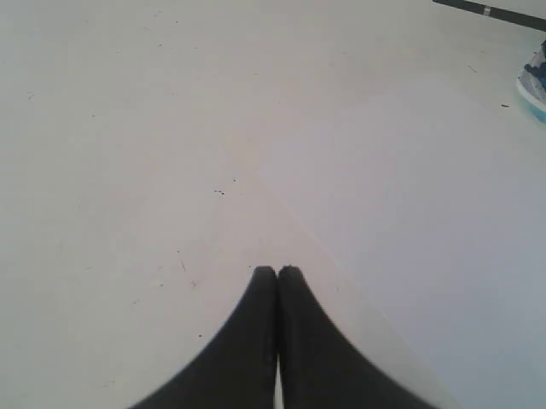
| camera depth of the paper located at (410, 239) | 0.27 m |
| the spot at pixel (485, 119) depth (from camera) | 0.36 m |
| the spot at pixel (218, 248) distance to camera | 0.27 m |
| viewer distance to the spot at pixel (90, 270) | 0.26 m |
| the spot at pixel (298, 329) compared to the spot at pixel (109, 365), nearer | the spot at pixel (298, 329) |
